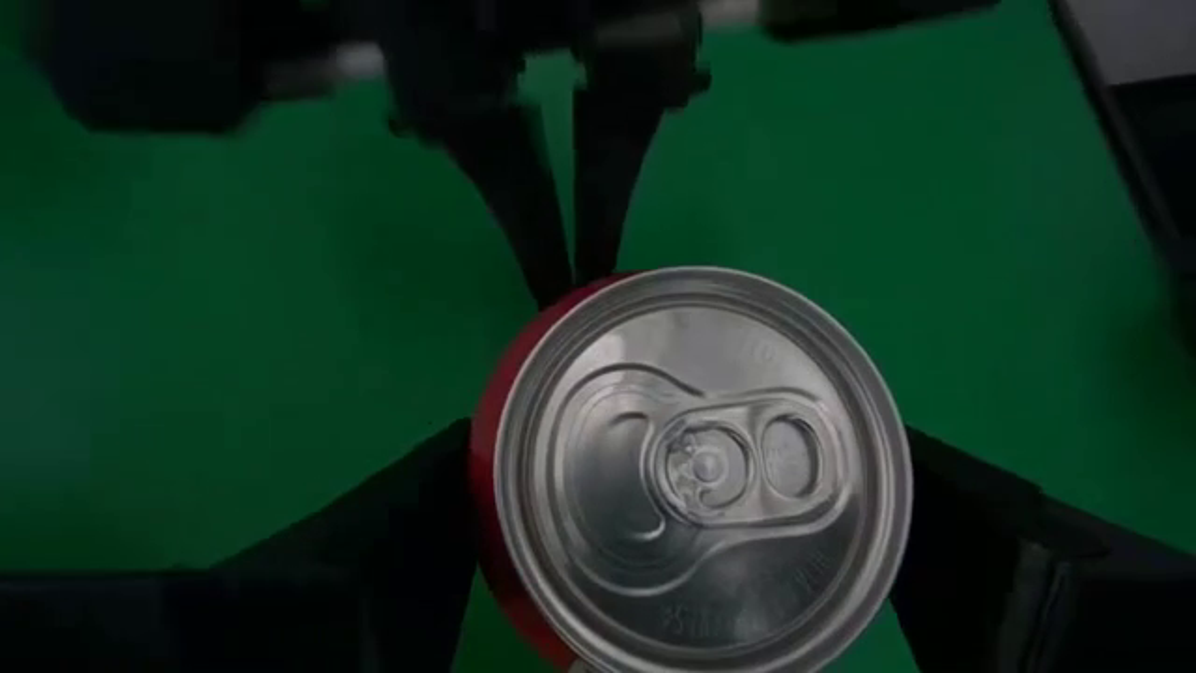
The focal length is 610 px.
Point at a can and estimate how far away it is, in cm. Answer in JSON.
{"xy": [692, 483], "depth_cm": 7.6}
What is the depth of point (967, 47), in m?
0.26
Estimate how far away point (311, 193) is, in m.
0.23
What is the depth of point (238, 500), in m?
0.20
